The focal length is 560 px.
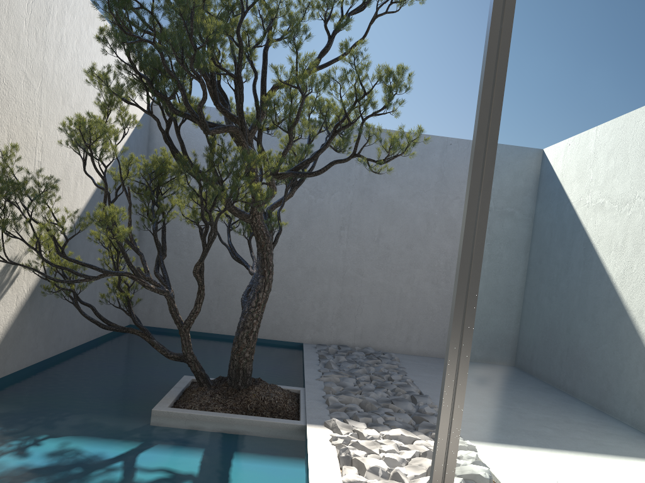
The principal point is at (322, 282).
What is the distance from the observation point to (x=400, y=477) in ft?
9.28

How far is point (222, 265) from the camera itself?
6.87 metres

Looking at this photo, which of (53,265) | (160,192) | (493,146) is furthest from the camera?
(160,192)

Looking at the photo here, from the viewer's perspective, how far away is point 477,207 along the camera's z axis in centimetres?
105

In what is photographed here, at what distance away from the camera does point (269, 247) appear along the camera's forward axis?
13.2 feet

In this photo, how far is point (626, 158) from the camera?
107 cm

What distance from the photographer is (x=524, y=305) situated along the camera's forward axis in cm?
107

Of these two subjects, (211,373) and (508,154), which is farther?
(211,373)

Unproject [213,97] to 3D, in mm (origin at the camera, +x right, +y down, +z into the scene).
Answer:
(-688, -1164, 3506)

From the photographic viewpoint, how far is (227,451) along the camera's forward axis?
3122mm

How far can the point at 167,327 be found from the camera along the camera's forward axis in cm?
688

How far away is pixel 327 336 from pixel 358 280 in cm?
80

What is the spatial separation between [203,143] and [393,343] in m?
3.40

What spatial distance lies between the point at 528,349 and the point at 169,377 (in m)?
4.02

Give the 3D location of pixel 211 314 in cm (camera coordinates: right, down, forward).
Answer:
(-138, 41, 689)

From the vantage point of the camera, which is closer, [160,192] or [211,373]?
[160,192]

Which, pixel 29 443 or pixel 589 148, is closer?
pixel 589 148

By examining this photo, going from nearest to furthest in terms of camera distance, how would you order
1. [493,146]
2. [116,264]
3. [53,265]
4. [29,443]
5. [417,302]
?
1. [493,146]
2. [29,443]
3. [53,265]
4. [116,264]
5. [417,302]

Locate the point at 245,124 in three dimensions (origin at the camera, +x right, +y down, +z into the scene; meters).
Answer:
(-0.47, -0.98, 3.46)

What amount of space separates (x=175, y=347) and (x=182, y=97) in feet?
11.5

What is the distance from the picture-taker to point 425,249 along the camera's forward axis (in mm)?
6965

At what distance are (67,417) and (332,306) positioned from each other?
3.97 meters

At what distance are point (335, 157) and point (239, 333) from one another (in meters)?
3.59
